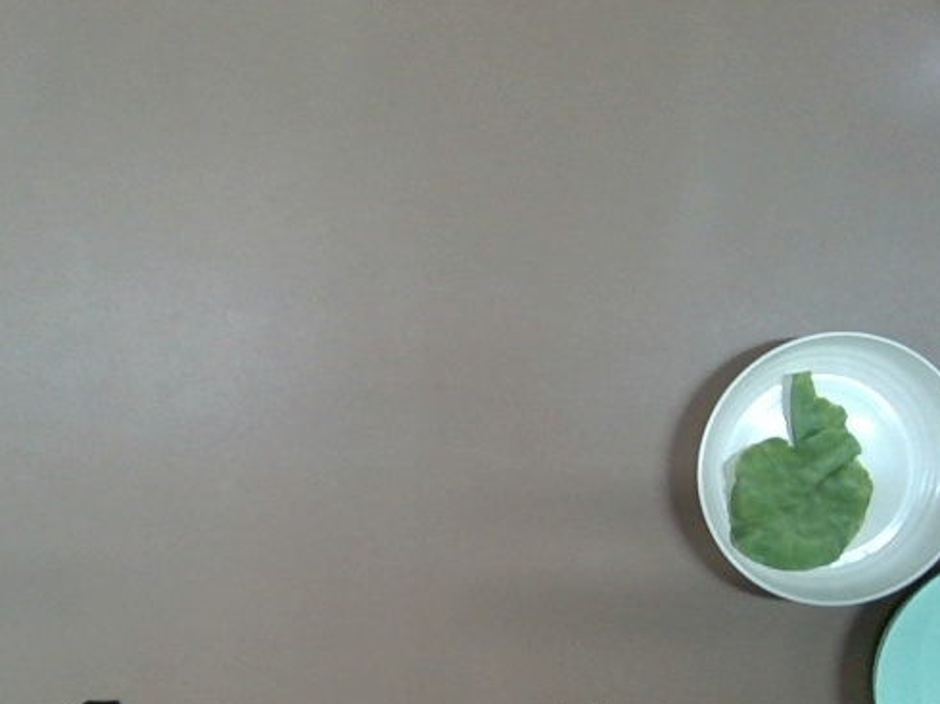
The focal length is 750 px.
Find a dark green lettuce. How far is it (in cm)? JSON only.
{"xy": [799, 497], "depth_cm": 53.6}
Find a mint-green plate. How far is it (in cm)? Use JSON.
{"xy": [935, 666], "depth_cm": 55.5}
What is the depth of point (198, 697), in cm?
58.0
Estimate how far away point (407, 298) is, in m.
0.555
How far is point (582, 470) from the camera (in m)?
0.560
